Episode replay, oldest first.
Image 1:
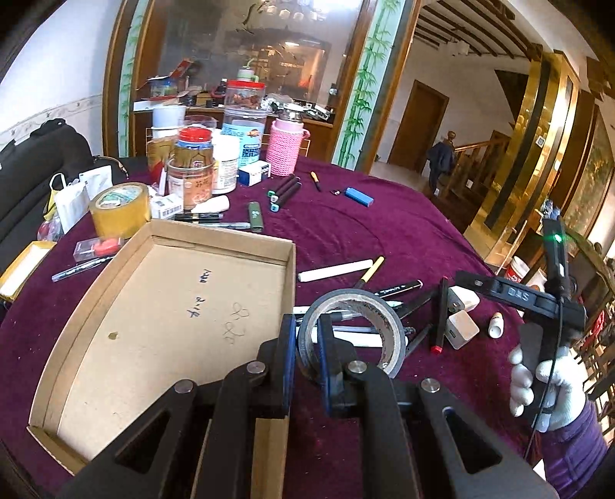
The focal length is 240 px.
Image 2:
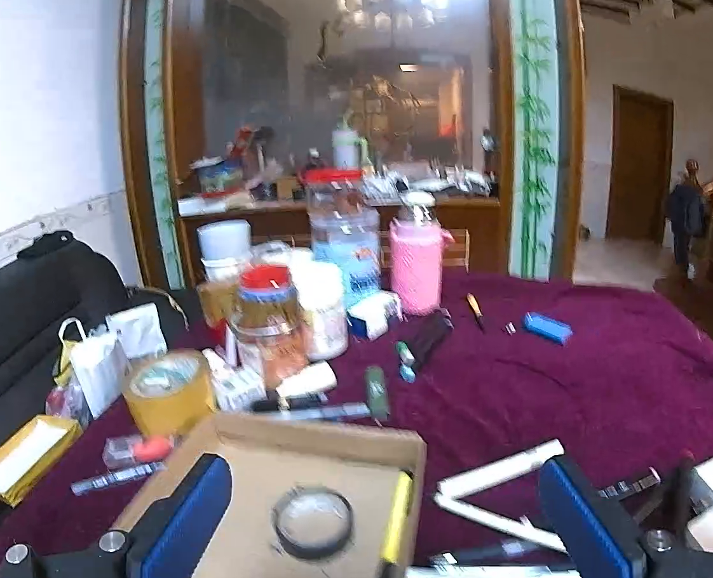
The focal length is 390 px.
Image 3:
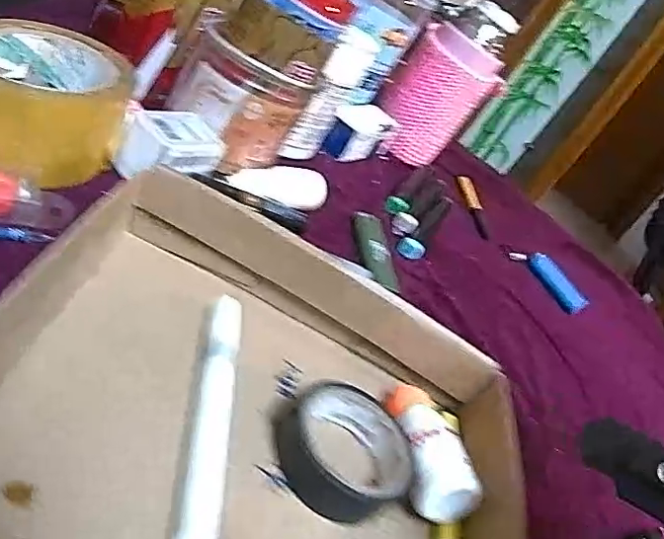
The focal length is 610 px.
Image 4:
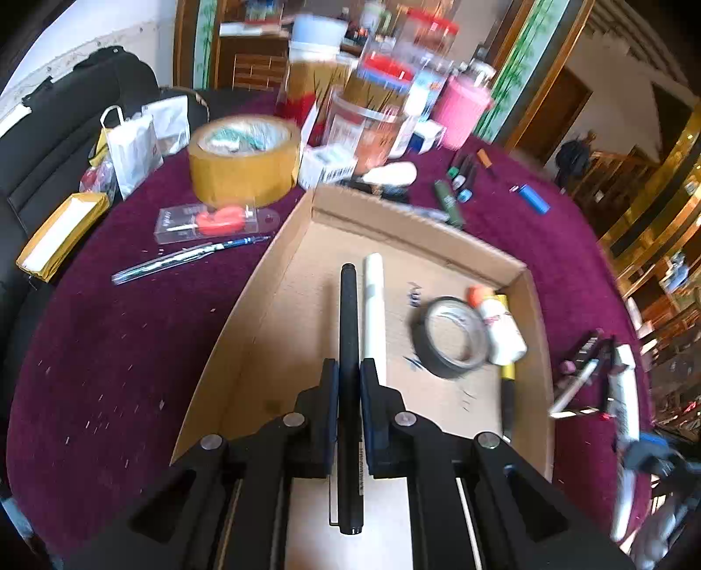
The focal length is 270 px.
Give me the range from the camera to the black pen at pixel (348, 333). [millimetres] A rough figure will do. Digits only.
138

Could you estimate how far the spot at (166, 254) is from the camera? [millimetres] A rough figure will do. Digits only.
173

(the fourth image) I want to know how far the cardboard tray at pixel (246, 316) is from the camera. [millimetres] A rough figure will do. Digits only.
143

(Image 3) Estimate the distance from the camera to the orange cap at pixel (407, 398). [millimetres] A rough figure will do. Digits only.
276

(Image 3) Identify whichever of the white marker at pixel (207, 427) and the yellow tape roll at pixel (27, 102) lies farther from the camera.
yellow tape roll

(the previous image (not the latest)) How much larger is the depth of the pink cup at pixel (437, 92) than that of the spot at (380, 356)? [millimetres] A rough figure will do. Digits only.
248

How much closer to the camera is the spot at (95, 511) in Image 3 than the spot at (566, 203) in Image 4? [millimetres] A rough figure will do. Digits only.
375

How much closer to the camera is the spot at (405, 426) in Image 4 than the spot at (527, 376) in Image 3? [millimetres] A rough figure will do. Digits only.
347

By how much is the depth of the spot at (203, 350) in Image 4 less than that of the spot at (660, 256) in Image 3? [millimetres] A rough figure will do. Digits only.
2921

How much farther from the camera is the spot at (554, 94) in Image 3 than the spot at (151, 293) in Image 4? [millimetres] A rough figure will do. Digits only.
1265

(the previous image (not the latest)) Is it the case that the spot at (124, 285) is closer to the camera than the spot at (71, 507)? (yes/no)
no

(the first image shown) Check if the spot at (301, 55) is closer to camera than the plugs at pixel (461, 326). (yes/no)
no

